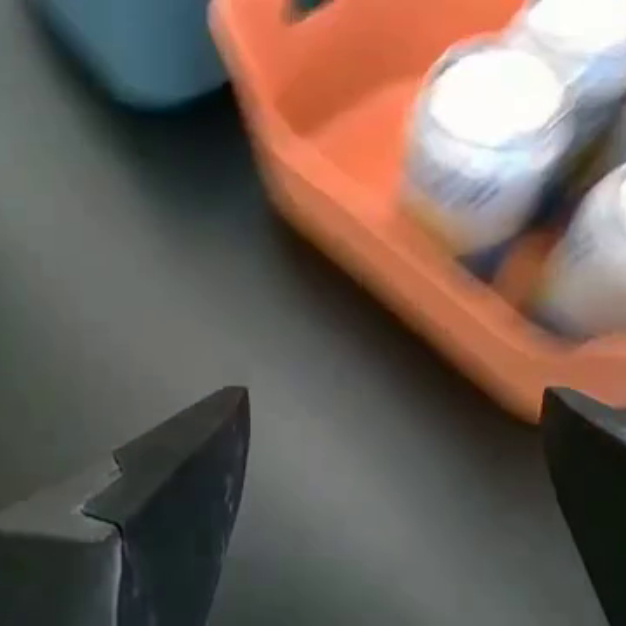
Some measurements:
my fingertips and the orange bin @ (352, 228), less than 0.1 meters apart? nope
